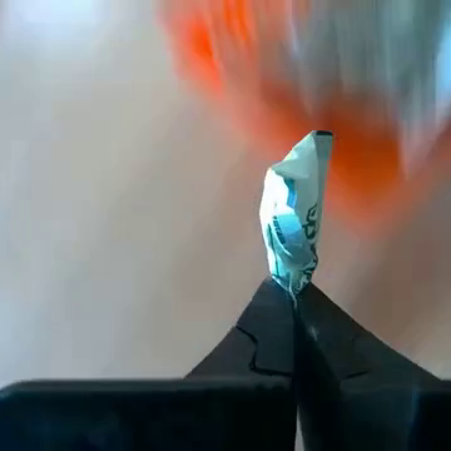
[request] Lateral shift needed to align the end effector with the bin at (352, 113)? Use a full sentence.
[reply] The lateral shift required before the jaws line up with the bin at (352, 113) is 0.036 meters to the right.
[request] How much reach is still needed along the approach axis to get level with the bin at (352, 113)? Use a full sentence.
[reply] Along the tool axis, the bin at (352, 113) sits beyond the tool tip by 0.102 meters.
[request] To get the bin at (352, 113) straight ahead of the gripper, up or down in its camera view? Use a full sentence.
[reply] In the camera picture, the jaws need to travel toward the bin at (352, 113) by going up.
